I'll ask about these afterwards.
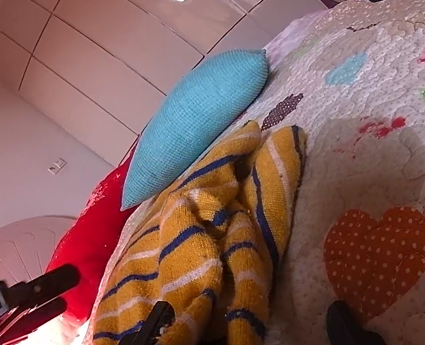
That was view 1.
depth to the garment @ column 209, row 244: 138 mm.
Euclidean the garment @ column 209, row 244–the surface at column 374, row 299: 82 mm.
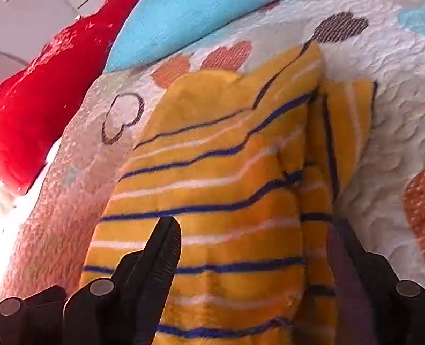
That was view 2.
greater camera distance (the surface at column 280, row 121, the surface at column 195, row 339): The surface at column 280, row 121.
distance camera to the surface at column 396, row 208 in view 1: 106 mm.
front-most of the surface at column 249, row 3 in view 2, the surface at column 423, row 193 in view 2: The surface at column 423, row 193 in view 2.
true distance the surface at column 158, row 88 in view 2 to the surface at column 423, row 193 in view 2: 437 mm.
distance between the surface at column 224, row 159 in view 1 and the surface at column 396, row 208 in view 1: 132 mm.
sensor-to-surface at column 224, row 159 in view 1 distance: 214 mm.
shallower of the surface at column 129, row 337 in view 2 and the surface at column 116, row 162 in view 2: The surface at column 129, row 337 in view 2.
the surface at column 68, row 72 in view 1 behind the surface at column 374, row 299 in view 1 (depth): 2023 mm.
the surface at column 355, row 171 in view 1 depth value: 148 mm.
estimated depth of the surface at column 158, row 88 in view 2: 519 mm.
